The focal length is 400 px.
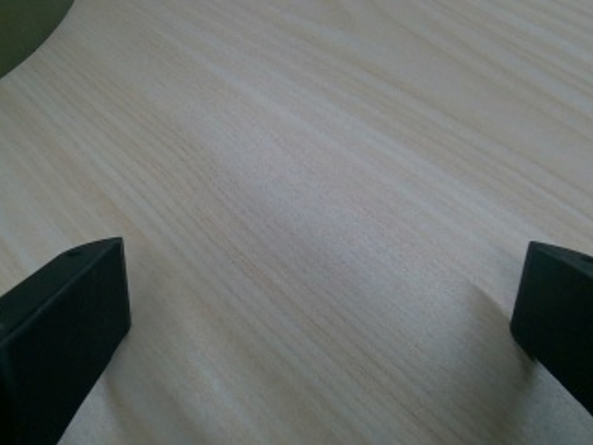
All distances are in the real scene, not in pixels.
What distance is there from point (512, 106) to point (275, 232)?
11.3 cm

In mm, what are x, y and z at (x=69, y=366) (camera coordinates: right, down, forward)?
(-41, 26, 70)

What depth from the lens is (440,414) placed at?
0.388 feet

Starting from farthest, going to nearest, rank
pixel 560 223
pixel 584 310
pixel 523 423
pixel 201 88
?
pixel 201 88
pixel 560 223
pixel 523 423
pixel 584 310

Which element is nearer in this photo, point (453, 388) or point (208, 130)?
point (453, 388)

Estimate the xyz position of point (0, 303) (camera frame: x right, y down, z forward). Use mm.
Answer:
(-48, 13, 63)

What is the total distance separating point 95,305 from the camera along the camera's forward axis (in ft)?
0.260

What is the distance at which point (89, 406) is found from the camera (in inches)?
3.75

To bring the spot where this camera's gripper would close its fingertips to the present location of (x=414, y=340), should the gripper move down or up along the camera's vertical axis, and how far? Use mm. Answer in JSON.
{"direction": "down", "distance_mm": 30}

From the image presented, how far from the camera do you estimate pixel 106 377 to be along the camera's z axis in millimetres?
101

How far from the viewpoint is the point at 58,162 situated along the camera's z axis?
15.8 cm

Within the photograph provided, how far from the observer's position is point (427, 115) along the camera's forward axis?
0.551 ft

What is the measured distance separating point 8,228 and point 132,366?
0.077 metres

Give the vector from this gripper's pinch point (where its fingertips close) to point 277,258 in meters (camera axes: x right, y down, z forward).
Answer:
(-0.011, 0.006, 0.027)

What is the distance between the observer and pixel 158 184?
15.3 centimetres

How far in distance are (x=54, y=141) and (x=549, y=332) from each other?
0.181 m

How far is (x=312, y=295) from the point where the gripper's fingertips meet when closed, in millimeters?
28

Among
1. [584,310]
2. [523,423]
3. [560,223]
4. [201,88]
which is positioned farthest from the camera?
[201,88]

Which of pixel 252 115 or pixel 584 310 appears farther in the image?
pixel 252 115

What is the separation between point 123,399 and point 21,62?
0.556 feet

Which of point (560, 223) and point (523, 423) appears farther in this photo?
point (560, 223)

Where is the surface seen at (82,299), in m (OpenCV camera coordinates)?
(-0.040, 0.014, 0.074)

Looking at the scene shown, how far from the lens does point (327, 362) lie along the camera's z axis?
0.124 metres

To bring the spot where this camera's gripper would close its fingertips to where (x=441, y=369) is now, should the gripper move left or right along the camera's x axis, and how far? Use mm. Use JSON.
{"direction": "right", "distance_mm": 40}

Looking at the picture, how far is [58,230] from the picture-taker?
0.474 ft

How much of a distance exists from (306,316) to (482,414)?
2.28 inches

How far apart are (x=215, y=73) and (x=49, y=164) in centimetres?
8.0
